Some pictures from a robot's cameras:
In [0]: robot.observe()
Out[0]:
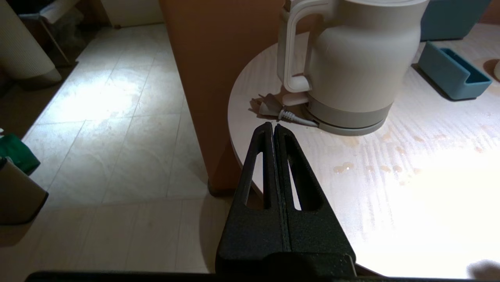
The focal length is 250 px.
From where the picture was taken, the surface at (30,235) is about 1189 millimeters away.
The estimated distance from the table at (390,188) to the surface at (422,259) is 92 millimeters.
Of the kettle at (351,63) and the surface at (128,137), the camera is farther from the surface at (128,137).
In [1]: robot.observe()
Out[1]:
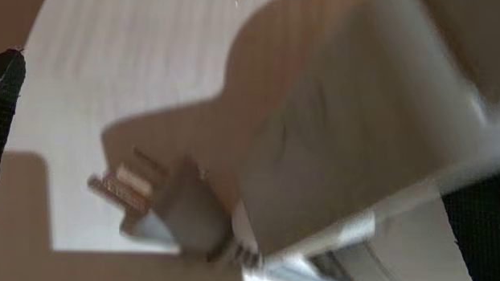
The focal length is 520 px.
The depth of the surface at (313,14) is 297 millimeters.
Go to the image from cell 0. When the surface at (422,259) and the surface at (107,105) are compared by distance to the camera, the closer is the surface at (422,259).
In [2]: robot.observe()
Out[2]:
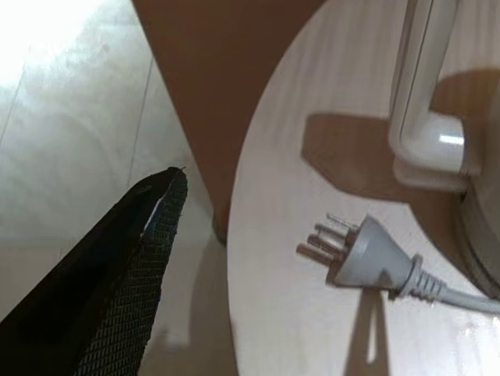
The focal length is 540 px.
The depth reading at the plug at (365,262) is 269 millimeters.
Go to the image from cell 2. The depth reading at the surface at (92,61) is 1502 millimeters.
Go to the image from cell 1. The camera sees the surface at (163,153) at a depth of 246 millimeters.
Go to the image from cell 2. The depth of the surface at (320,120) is 349 millimeters.
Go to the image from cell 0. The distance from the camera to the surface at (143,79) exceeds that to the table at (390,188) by 1646 millimeters.
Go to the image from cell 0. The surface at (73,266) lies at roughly 1083 millimeters from the camera.
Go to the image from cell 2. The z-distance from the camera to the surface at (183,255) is 1197 millimeters.
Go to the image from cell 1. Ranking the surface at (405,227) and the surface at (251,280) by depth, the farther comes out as the surface at (251,280).
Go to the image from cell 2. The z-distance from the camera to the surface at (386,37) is 376 millimeters.
